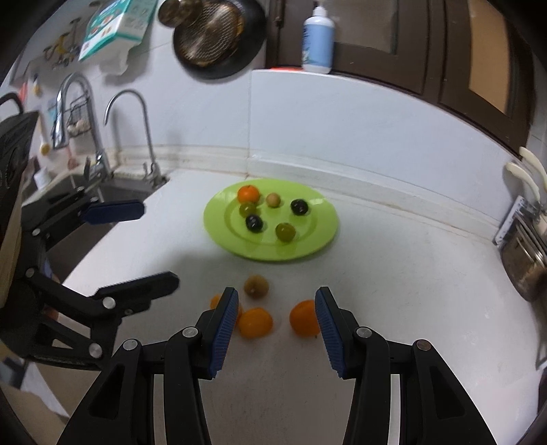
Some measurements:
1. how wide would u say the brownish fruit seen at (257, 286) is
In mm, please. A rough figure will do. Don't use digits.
Twenty-eight millimetres.
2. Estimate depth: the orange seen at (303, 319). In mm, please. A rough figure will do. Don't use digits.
One hundred ninety-two millimetres.
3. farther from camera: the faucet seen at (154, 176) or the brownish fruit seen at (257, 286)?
The faucet.
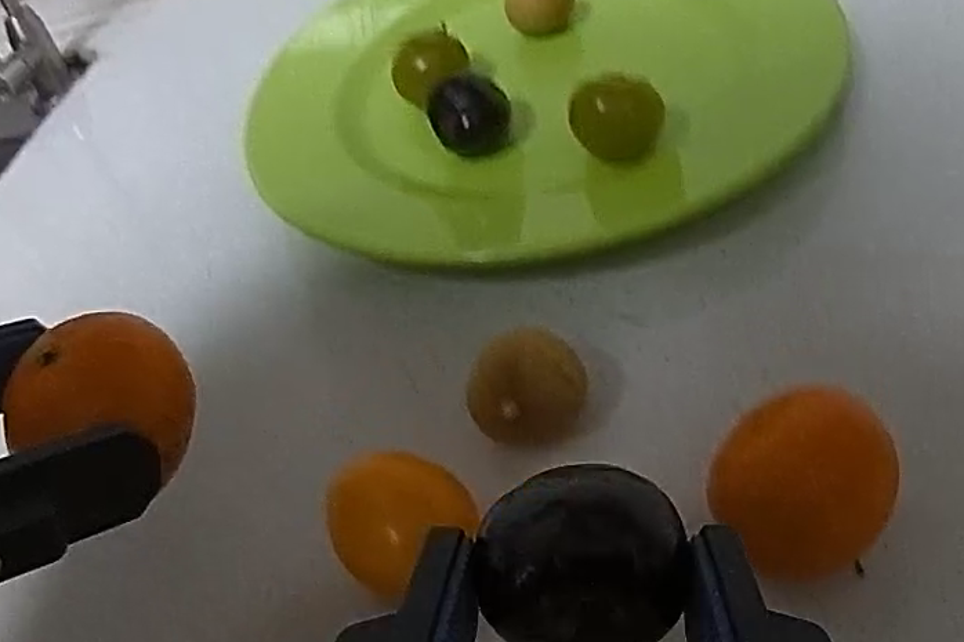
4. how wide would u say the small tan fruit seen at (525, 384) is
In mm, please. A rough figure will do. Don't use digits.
Twenty-eight millimetres.
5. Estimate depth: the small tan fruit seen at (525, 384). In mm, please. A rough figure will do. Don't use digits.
One hundred ninety-five millimetres.
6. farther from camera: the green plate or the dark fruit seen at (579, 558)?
The green plate.
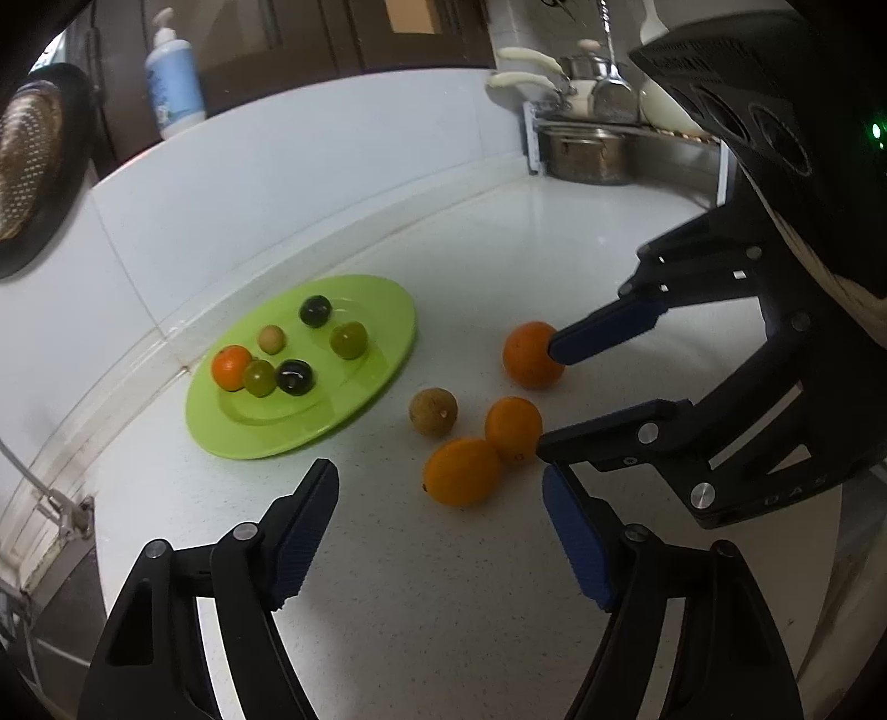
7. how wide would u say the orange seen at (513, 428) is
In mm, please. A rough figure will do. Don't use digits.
Thirty millimetres.
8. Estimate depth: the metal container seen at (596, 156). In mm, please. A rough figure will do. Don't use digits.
Four hundred eighty-five millimetres.
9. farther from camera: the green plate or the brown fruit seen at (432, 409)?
The green plate.
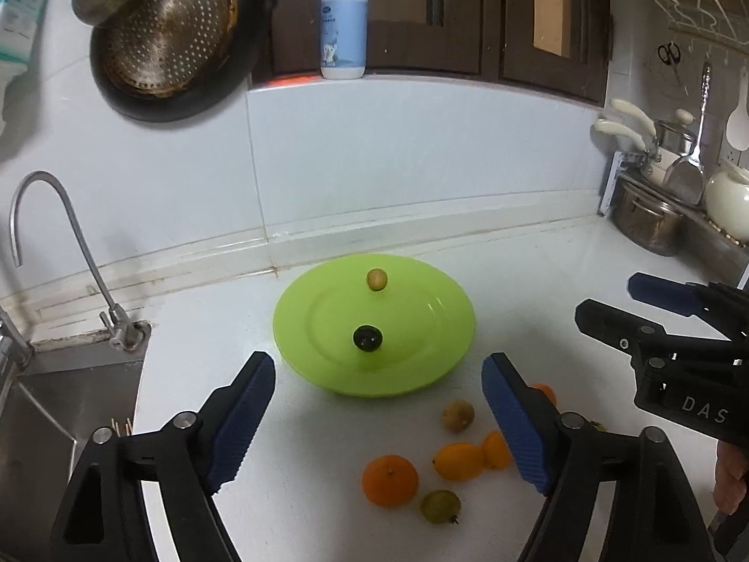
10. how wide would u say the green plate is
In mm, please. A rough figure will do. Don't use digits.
Two hundred fifteen millimetres.
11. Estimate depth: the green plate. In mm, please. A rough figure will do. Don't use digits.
Three hundred sixty-one millimetres.
